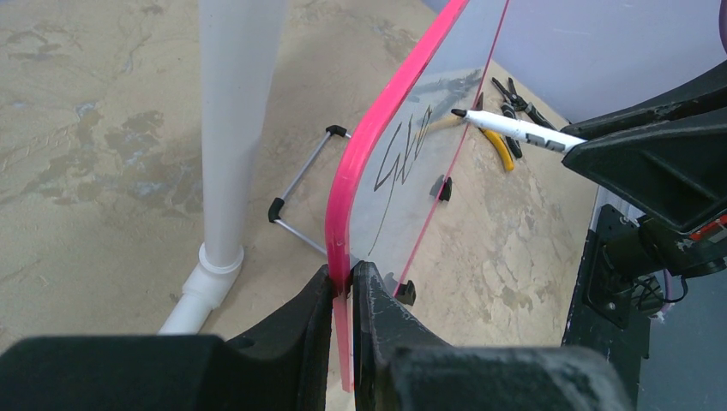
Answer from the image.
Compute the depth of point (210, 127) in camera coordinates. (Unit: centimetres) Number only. 15.1
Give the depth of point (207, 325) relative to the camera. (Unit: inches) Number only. 12.0
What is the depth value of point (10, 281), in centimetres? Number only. 27.2
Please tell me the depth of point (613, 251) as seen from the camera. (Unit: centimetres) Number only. 52.2
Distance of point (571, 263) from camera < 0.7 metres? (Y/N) Y
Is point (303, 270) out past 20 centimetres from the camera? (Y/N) Y
